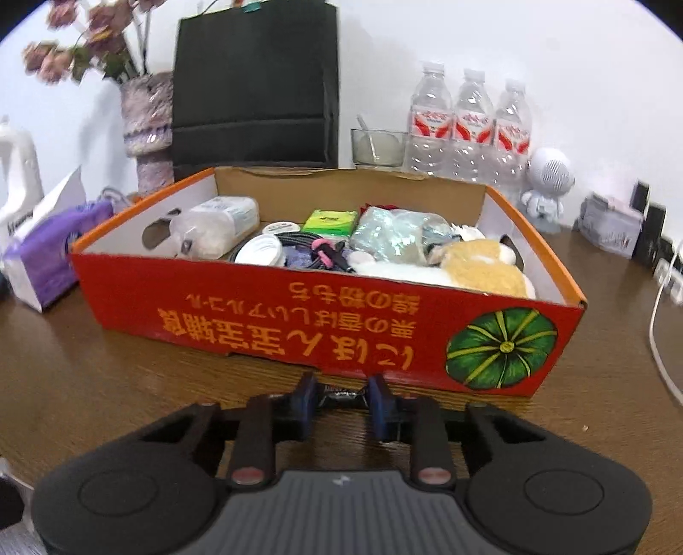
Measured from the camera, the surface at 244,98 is thirty-six centimetres away.
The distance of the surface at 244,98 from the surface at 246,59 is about six centimetres.
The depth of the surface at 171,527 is four centimetres.
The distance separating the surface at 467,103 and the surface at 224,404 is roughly forty-eight centimetres.
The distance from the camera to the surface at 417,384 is seventeen centimetres.
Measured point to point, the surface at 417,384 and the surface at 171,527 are fifteen centimetres apart.
